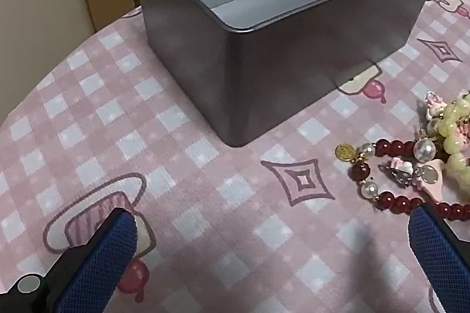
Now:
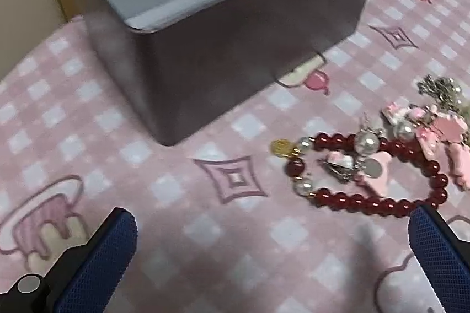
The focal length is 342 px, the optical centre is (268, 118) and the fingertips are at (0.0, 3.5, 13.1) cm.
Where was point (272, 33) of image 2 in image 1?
[329, 42]
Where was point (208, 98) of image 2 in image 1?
[272, 102]
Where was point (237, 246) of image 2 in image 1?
[306, 247]
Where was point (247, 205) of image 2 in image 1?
[315, 207]
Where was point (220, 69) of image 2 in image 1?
[283, 74]
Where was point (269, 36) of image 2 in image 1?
[326, 43]
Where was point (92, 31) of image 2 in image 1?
[150, 27]
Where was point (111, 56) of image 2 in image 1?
[171, 54]
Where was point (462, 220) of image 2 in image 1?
out of view
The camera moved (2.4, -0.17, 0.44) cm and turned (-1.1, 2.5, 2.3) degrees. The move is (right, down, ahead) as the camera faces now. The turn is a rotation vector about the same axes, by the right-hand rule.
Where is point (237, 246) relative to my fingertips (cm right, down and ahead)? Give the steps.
Match in image 1: (306, 247)
Lens distortion: small
With the camera's turn undone = (306, 247) rotated by (1.1, -2.5, -2.3) degrees = (296, 238)
Shift in x = 296 - 237 = 59 px
Pixels from centre = 296 - 268 = 28 px
Depth = (focal length * move right - pixels from centre * move ahead) / shift = (342 * 2.4 - 28 * 0.44) / 59 = (820.8 - 12.32) / 59 = 808.48 / 59 = 13.7 cm
Right of the camera ≈ -1.3 cm
Down from the camera ≈ 5.4 cm
Offset = (right, down, depth) - fingertips = (-1.3, 5.4, 13.7) - (0.0, 3.5, 13.1) = (-1.3, 1.9, 0.6) cm
Is that point where the fingertips would close? no
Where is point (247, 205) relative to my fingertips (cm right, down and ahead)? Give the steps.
Match in image 1: (315, 207)
Lens distortion: small
With the camera's turn undone = (315, 207) rotated by (1.1, -2.5, -2.3) degrees = (303, 198)
Shift in x = 303 - 247 = 56 px
Pixels from centre = 303 - 268 = 35 px
Depth = (focal length * move right - pixels from centre * move ahead) / shift = (342 * 2.4 - 35 * 0.44) / 56 = (820.8 - 15.4) / 56 = 805.4 / 56 = 14.4 cm
Right of the camera = (x - centre x) * depth / focal length = (247 - 268) * 14.4 / 342 = -0.9 cm
Down from the camera = (y - centre y) * depth / focal length = (205 - 118) * 14.4 / 342 = 3.7 cm
Offset = (right, down, depth) - fingertips = (-0.9, 3.7, 14.4) - (0.0, 3.5, 13.1) = (-0.9, 0.2, 1.3) cm
Is that point where the fingertips would close? maybe
